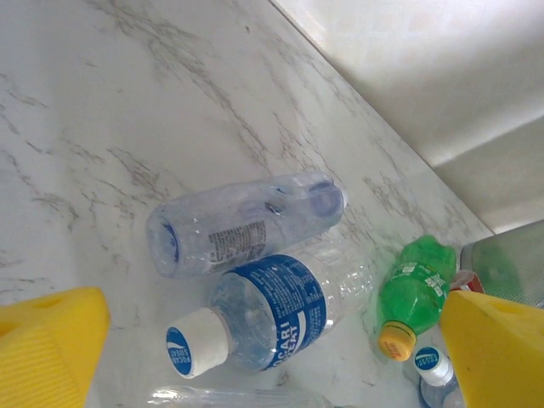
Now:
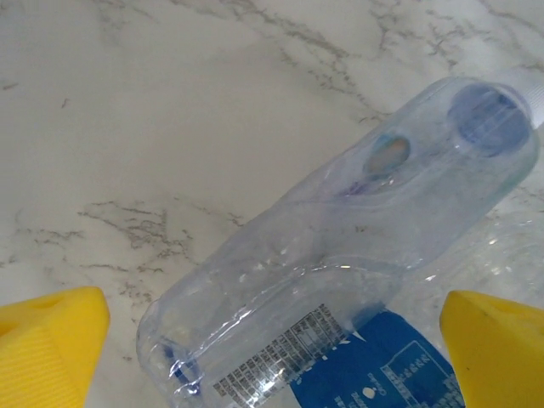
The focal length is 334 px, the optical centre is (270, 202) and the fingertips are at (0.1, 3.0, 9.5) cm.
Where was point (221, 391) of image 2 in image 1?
[211, 240]
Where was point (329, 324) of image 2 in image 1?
[262, 231]
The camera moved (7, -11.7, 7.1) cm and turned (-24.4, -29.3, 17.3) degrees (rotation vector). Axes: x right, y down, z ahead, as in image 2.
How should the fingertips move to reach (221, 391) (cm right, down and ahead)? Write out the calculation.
In image 1: (211, 240)
Lens distortion: small
Without the rotation = (211, 240) rotated by (24.4, 29.3, -17.3) degrees = (380, 81)
Disparity in y = 81 - 391 = -310 px
Pixels from centre = 81 - 202 = -121 px
Depth = (focal length × move down - pixels from centre × move ahead) / disparity = (334 × (-11.7) - (-121) × 7.1) / (-310) = (-3907.8 - (-859.1)) / (-310) = -3048.7 / (-310) = 9.8 cm
Right of the camera = (x - centre x) × depth / focal length = (221 - 270) × 9.8 / 334 = -1.4 cm
Down from the camera = (y - centre y) × depth / focal length = (391 - 202) × 9.8 / 334 = 5.5 cm
From the fingertips = (right, down, depth) - fingertips = (-1.4, 5.5, 9.8) - (0.1, 3.0, 9.5) = (-1.5, 2.5, 0.3) cm
Between the fingers? no
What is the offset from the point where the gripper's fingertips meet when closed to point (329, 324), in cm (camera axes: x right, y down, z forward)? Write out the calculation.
In image 1: (262, 231)
Lens distortion: small
Without the rotation = (262, 231) rotated by (24.4, 29.3, -17.3) degrees = (439, 47)
Disparity in y = 47 - 324 = -277 px
Pixels from centre = 47 - 202 = -155 px
Depth = (focal length × move down - pixels from centre × move ahead) / disparity = (334 × (-11.7) - (-155) × 7.1) / (-277) = (-3907.8 - (-1100.5)) / (-277) = -2807.3 / (-277) = 10.1 cm
Right of the camera = (x - centre x) × depth / focal length = (329 - 270) × 10.1 / 334 = 1.8 cm
Down from the camera = (y - centre y) × depth / focal length = (324 - 202) × 10.1 / 334 = 3.7 cm
From the fingertips = (right, down, depth) - fingertips = (1.8, 3.7, 10.1) - (0.1, 3.0, 9.5) = (1.7, 0.7, 0.6) cm
Between the fingers? yes
